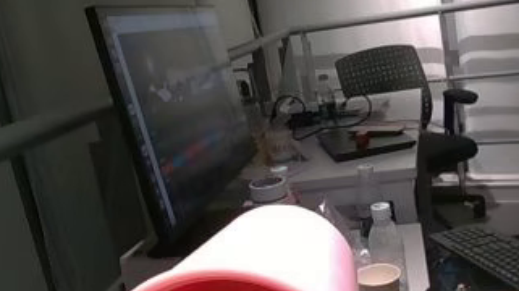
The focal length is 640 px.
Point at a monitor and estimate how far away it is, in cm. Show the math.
Position in the image: (170, 117)
Edges: (148, 7), (210, 203)
Size in pixels = sqrt((210 - 148)^2 + (203 - 7)^2) = 206 px
True size ≈ 36.3 cm
Distance = focal length * true size / size in pixels = 640 * 36.3 / 206 = 112.8 cm
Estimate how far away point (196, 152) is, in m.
1.150
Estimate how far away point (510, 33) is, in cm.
286.7
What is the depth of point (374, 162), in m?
1.503
